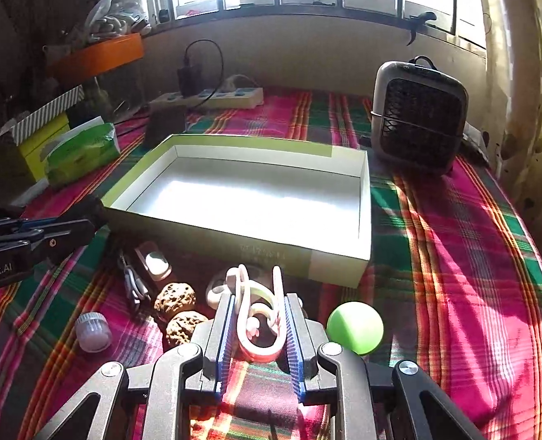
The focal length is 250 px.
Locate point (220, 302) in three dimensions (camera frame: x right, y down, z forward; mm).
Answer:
(-22, 36, 106)

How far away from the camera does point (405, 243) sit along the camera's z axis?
20.6cm

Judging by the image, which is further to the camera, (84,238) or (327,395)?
(84,238)

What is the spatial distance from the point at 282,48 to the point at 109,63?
0.405m

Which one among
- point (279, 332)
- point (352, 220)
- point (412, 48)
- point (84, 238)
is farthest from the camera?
point (412, 48)

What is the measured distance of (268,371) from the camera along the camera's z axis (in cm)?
13.7

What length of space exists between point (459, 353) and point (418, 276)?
7.4 centimetres

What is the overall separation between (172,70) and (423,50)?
0.632m

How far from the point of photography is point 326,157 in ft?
0.885

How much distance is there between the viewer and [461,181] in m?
0.283

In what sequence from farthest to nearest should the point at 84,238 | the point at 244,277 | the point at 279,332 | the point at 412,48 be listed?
the point at 412,48 → the point at 84,238 → the point at 244,277 → the point at 279,332

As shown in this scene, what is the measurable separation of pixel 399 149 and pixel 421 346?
230 millimetres

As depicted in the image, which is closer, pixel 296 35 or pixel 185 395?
pixel 185 395

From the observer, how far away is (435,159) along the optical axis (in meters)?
0.260

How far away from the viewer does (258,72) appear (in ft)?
1.799

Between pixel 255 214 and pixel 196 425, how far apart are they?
7.13 inches

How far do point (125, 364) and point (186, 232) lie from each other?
0.359 feet

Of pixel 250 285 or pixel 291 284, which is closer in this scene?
pixel 250 285

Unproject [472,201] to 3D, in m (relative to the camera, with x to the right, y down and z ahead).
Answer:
(0.261, -0.029, 0.253)

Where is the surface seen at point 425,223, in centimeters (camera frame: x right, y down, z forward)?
(15.7, 0.1, 22.4)

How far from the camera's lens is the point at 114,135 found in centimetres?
33.8

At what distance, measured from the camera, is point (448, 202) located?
0.819 ft

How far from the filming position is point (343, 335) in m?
0.124
